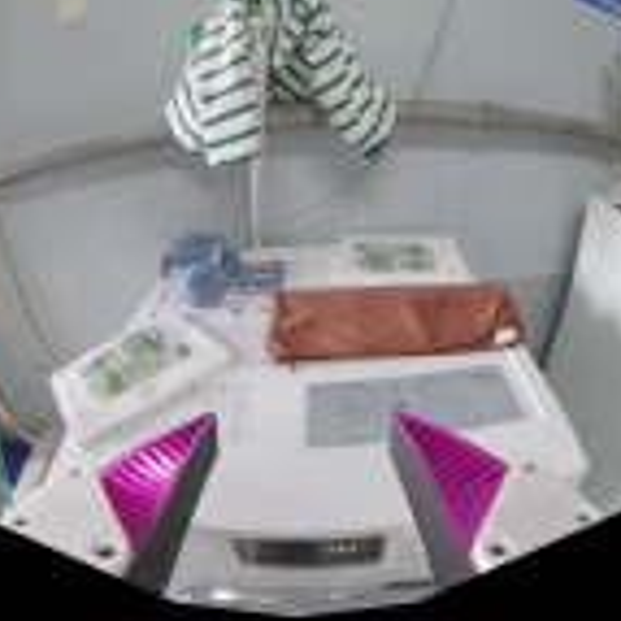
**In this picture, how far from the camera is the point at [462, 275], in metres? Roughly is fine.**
Roughly 0.62 metres.

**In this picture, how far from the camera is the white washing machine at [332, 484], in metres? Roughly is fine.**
Roughly 0.33 metres.

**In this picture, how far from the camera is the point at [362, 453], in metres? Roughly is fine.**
Roughly 0.36 metres.

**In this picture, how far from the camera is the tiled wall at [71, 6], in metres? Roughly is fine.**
Roughly 0.50 metres.

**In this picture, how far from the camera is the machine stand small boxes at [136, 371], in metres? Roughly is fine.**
Roughly 0.47 metres.

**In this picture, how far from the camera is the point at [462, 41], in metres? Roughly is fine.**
Roughly 0.57 metres.

